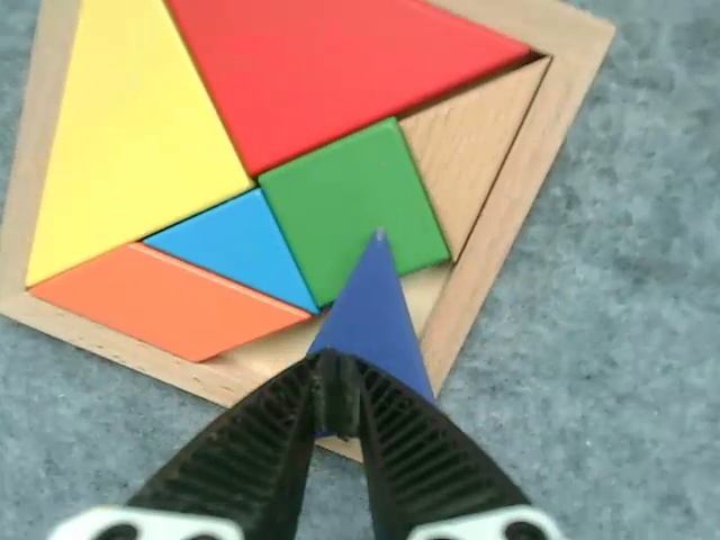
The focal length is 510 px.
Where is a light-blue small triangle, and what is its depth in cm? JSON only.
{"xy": [237, 241], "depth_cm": 12.1}
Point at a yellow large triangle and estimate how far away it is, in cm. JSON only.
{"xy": [136, 147], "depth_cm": 11.8}
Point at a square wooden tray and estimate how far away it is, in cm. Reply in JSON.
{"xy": [563, 113], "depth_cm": 10.9}
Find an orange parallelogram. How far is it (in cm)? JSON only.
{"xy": [170, 297], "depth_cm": 12.7}
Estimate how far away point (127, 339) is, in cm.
13.2
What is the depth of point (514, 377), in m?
0.134
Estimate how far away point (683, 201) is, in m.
0.118
